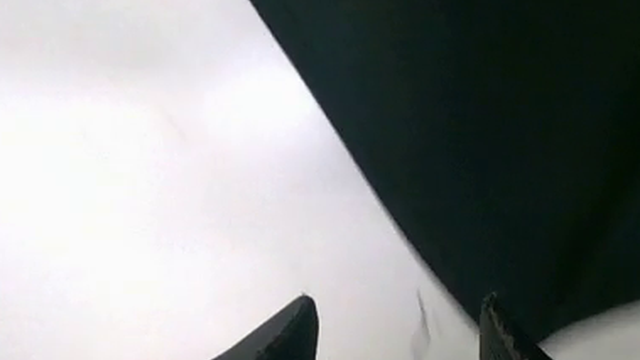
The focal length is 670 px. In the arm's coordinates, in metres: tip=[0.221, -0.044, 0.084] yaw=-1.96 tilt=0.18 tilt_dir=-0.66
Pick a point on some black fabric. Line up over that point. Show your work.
Black fabric: at (607, 49)
Where the gripper would land: (391, 117)
Offset right in the picture ≈ 0.065 m
Offset up in the picture ≈ 0.022 m
Picture right, in the arm's axes = (cos(yaw), sin(yaw)) = (cos(-1.96), sin(-1.96)) = (-0.379, -0.925)
Picture up, in the arm's axes = (-sin(yaw), cos(yaw)) = (0.925, -0.379)
Move = offset right × picture right + offset up × picture up = 0.065 × (-0.379, -0.925) + 0.022 × (0.925, -0.379) = (-0.004, -0.068) m
Target = tip + move = (0.221, -0.044) + (-0.004, -0.068) = (0.217, -0.112) m
Length of the move = √((-0.004)² + (-0.068)²) = 0.068 m
Lined up to begin with (within 0.02 m)? 0.068 ≥ 0.02, so no
